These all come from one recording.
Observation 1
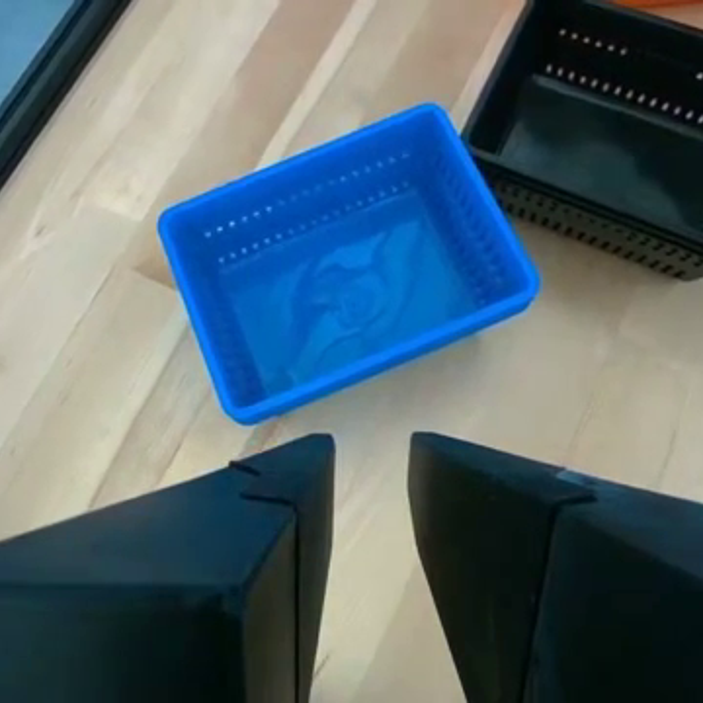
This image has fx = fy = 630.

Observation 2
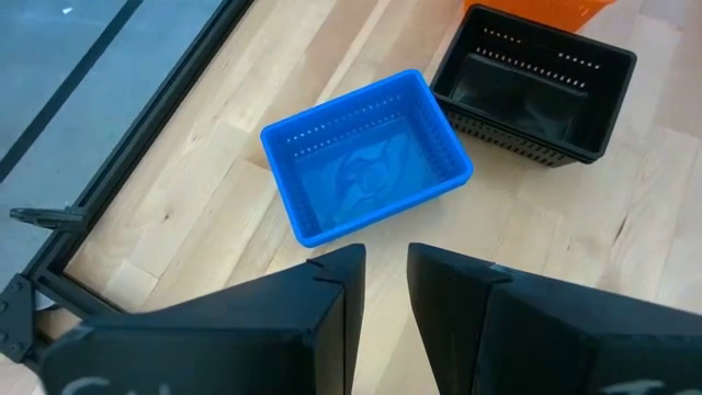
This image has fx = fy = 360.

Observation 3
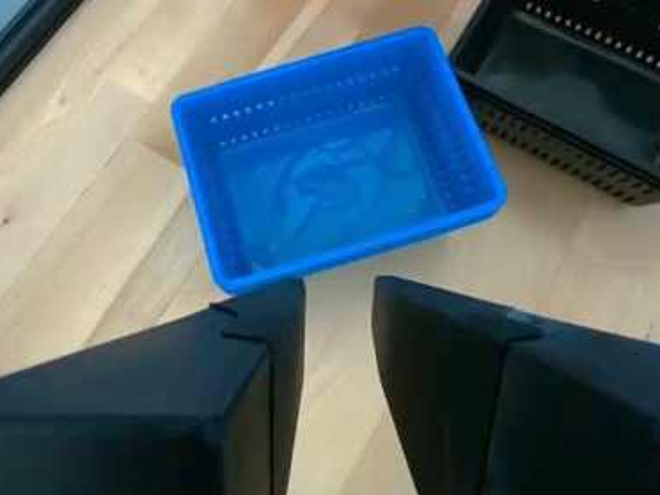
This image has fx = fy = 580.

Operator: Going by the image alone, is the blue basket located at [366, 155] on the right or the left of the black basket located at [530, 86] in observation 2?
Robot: Left
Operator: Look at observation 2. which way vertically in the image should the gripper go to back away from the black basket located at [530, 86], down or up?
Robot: Down
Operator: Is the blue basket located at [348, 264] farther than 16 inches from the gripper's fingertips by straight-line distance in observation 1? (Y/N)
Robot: N
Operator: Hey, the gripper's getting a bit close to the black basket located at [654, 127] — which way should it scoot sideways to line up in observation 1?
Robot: Right
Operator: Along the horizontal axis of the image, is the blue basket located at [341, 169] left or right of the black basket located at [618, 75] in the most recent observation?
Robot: Left
